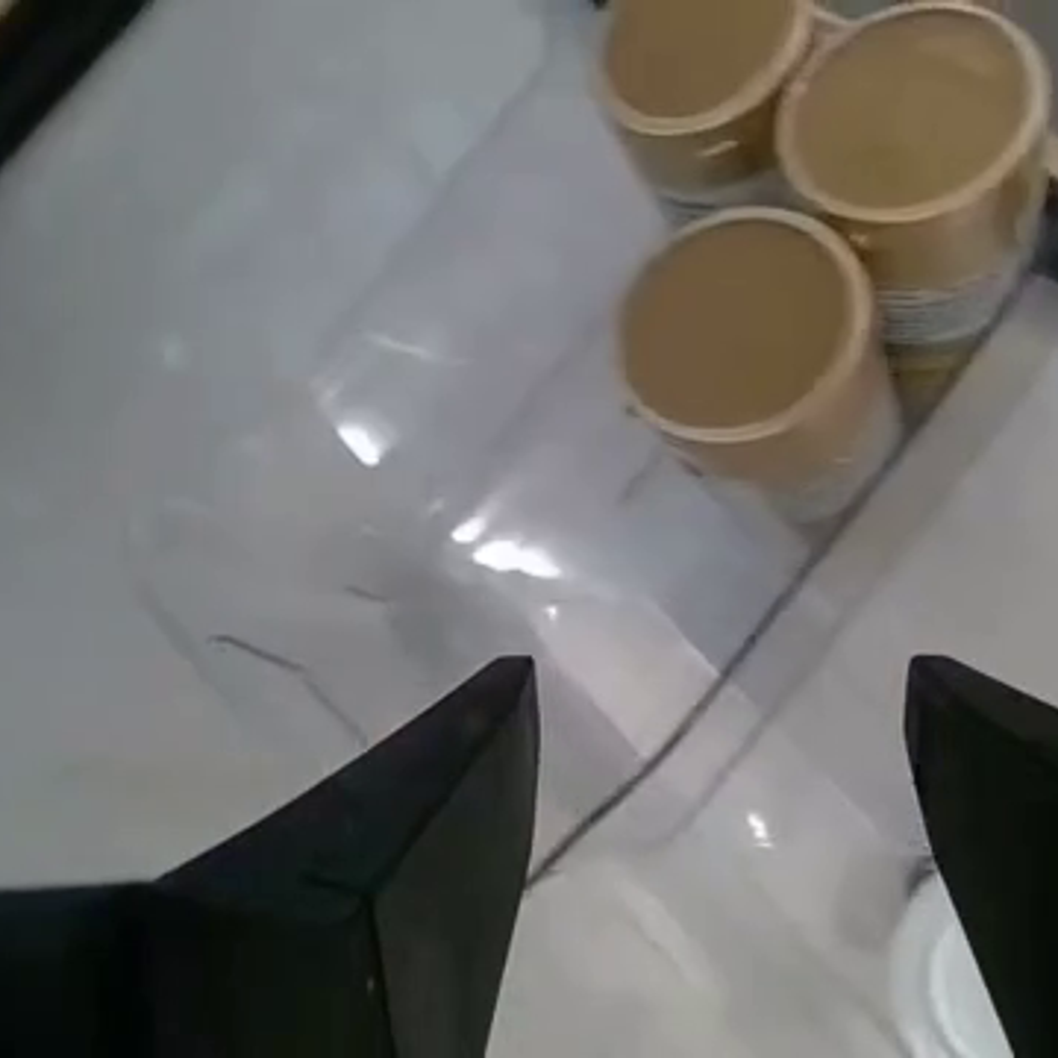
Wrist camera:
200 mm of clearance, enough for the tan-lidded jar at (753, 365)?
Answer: yes
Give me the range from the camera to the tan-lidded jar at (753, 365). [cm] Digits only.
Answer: 21.0
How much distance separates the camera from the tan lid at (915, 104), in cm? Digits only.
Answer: 21.3
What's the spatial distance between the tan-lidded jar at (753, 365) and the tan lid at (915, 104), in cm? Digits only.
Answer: 7.0
